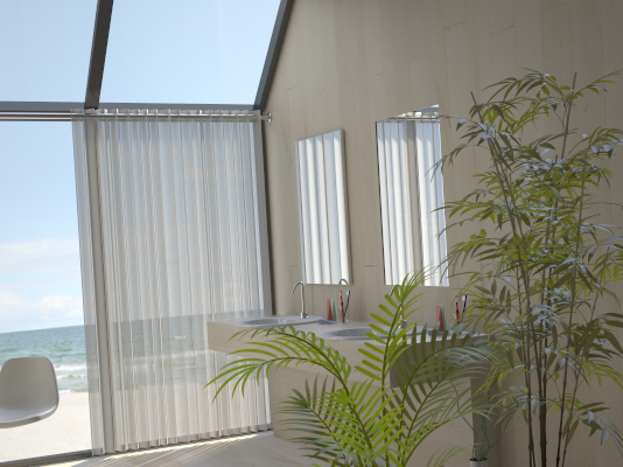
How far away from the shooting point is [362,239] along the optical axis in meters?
5.66

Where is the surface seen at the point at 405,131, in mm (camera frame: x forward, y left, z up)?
(5176, -473, 513)

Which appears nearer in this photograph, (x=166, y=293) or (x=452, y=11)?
(x=452, y=11)

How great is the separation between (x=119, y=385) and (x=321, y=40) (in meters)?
2.39

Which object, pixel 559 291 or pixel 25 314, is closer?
pixel 559 291

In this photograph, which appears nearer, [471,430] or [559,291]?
[559,291]

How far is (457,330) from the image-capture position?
10.4ft

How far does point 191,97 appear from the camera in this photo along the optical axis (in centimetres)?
1671

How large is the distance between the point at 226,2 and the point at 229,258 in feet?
35.7

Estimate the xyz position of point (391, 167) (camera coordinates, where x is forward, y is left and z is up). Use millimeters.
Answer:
(5328, -414, 341)

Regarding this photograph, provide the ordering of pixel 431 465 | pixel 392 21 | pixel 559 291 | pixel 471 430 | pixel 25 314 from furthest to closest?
pixel 25 314 > pixel 392 21 > pixel 431 465 > pixel 471 430 > pixel 559 291

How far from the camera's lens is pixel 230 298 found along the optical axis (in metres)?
6.65

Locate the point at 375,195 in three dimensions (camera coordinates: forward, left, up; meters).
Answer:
(5.50, -0.34, 0.20)

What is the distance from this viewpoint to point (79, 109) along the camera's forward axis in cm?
631

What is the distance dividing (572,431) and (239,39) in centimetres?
1428

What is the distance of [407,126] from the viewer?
515cm

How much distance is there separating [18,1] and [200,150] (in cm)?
1075

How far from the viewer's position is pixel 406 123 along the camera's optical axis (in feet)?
16.9

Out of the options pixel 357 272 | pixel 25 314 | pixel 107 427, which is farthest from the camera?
pixel 25 314

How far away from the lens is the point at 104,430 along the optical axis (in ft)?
20.9

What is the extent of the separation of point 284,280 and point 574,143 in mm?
3103

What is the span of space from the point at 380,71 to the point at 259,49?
38.5 ft

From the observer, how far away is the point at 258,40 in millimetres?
16851
